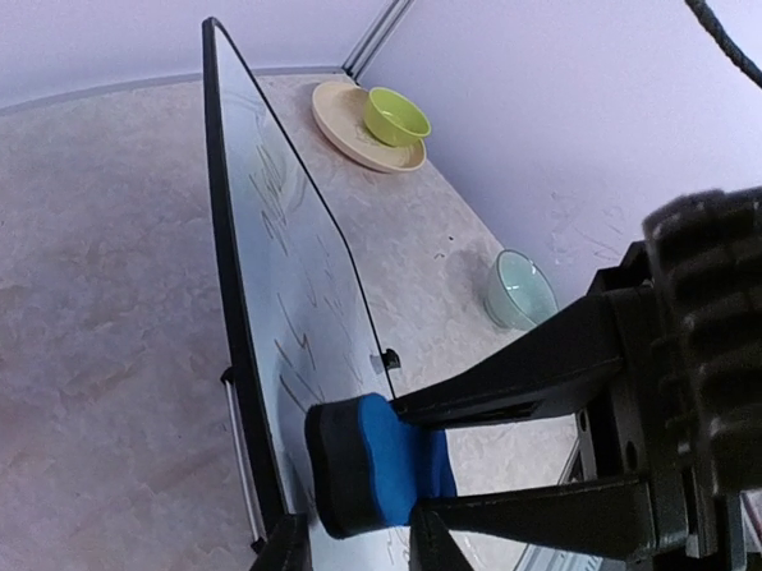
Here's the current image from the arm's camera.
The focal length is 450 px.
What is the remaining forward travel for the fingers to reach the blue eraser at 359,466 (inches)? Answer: Roughly 0.6 inches.
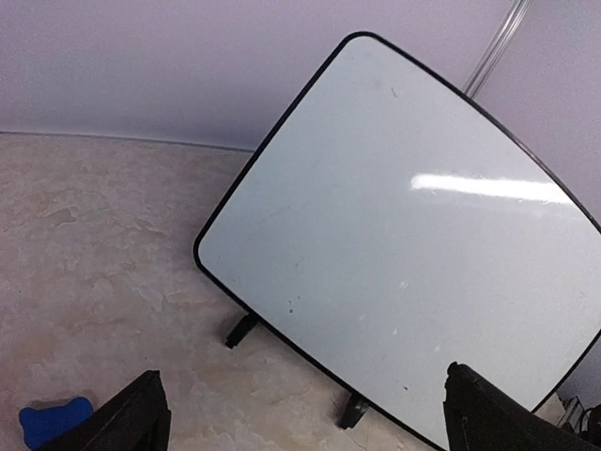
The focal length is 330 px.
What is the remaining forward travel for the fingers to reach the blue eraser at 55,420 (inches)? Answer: Roughly 1.4 inches.
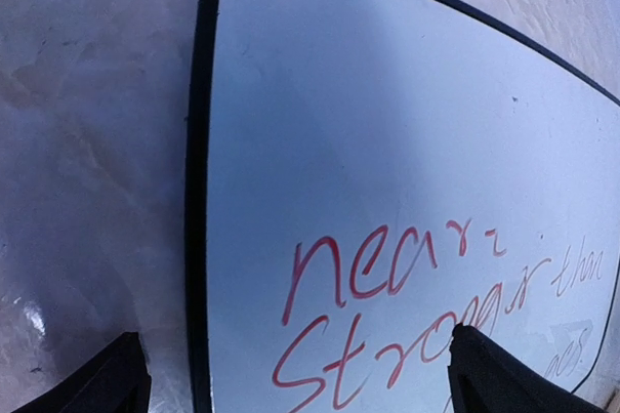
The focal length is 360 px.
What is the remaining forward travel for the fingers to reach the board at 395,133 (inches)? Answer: Roughly 2.4 inches.
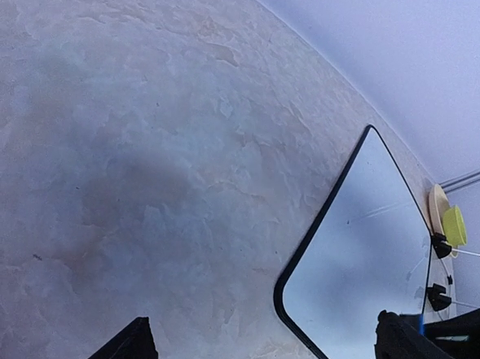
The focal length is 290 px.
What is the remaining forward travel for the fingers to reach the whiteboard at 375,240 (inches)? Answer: Roughly 9.5 inches.
